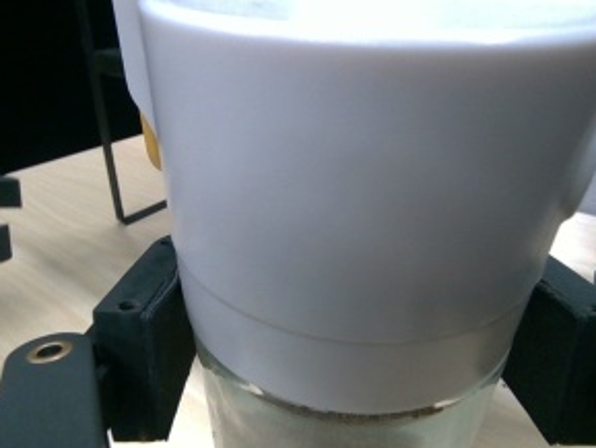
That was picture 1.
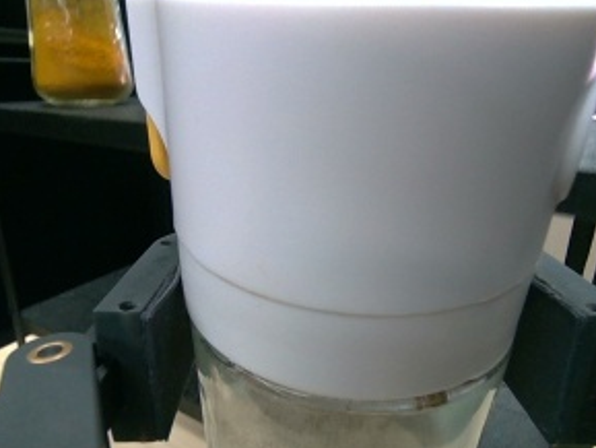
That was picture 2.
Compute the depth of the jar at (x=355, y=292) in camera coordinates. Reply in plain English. That's 5.7 centimeters.
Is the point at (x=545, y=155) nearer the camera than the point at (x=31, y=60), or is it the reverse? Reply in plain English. The closer one is the point at (x=545, y=155).
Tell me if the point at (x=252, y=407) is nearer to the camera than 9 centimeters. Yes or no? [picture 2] yes
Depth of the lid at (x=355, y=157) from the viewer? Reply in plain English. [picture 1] 4.9 centimeters or so.
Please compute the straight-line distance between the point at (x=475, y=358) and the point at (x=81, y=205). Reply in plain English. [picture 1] It comes to 49.4 centimeters.
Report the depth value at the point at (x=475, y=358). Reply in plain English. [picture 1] About 7.0 centimeters from the camera.
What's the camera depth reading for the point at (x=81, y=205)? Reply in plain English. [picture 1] The point at (x=81, y=205) sits about 48.6 centimeters away.
